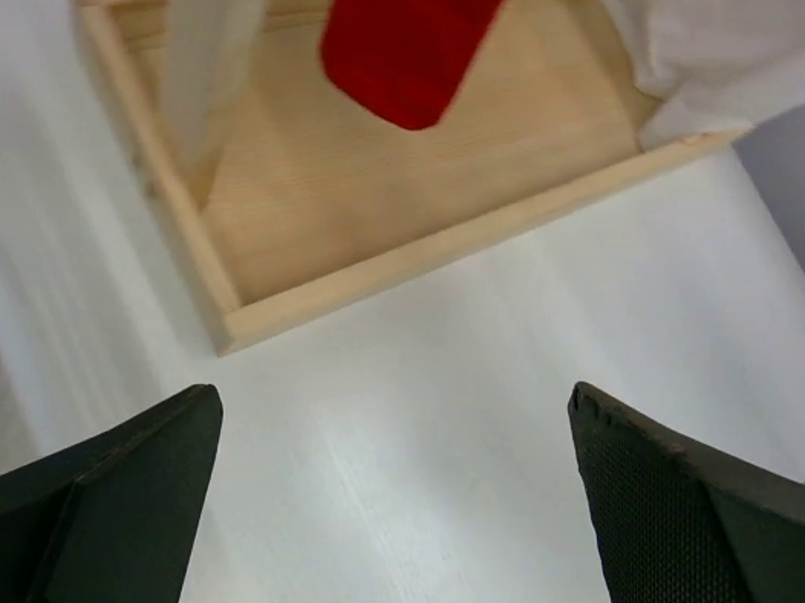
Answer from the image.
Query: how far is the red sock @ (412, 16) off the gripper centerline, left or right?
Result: Right 1.0 cm
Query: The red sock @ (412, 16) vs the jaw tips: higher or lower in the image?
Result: Higher
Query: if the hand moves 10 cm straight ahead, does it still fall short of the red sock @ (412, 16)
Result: Yes
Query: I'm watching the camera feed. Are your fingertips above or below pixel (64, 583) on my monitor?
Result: Above
